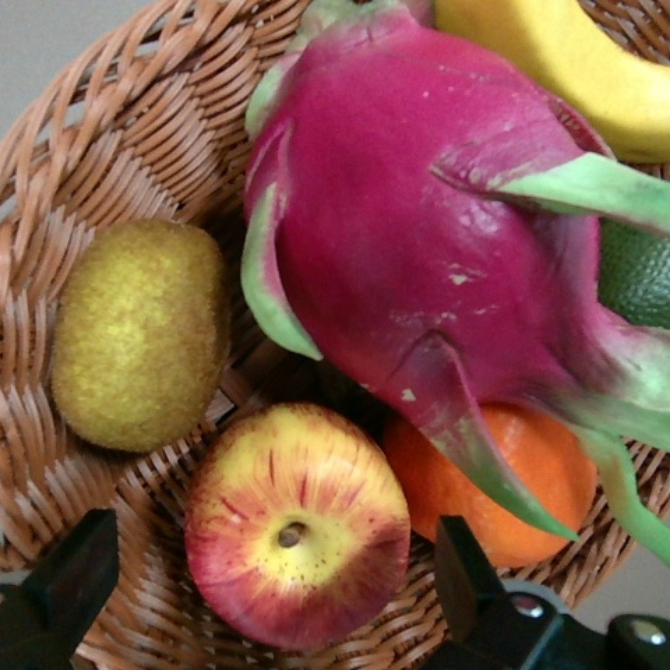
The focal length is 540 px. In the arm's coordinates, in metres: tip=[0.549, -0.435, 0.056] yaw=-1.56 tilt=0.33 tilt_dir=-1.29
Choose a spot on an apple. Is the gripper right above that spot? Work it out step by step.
Apple: pixel (296, 525)
Going straight down, the gripper lands at: (277, 545)
Gap right in the picture ≈ 0.005 m
Gap up in the picture ≈ 0.007 m
Picture right, in the arm's axes = (cos(yaw), sin(yaw)) = (cos(-1.56), sin(-1.56)) = (0.011, -1.000)
Picture up, in the arm's axes = (-sin(yaw), cos(yaw)) = (1.000, 0.011)
Move = gap right · picture right + gap up · picture up = 0.005 · (0.011, -1.000) + 0.007 · (1.000, 0.011) = (0.007, -0.005) m
New position = tip + move = (0.549, -0.435) + (0.007, -0.005) = (0.556, -0.440) m
Distance to move = √(0.007² + (-0.005)²) = 0.009 m
Lined up (within 0.02 m)? 0.009 < 0.02, so yes
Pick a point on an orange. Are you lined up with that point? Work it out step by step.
Orange: pixel (540, 464)
Going straight down, the gripper lands at: (277, 545)
Gap right in the picture ≈ 0.080 m
Gap up in the picture ≈ 0.022 m
Picture right, in the arm's axes = (cos(yaw), sin(yaw)) = (cos(-1.56), sin(-1.56)) = (0.011, -1.000)
Picture up, in the arm's axes = (-sin(yaw), cos(yaw)) = (1.000, 0.011)
Move = gap right · picture right + gap up · picture up = 0.080 · (0.011, -1.000) + 0.022 · (1.000, 0.011) = (0.023, -0.080) m
New position = tip + move = (0.549, -0.435) + (0.023, -0.080) = (0.572, -0.515) m
Distance to move = √(0.023² + (-0.080)²) = 0.083 m
Lined up (within 0.02 m)? 0.083 ≥ 0.02, so no
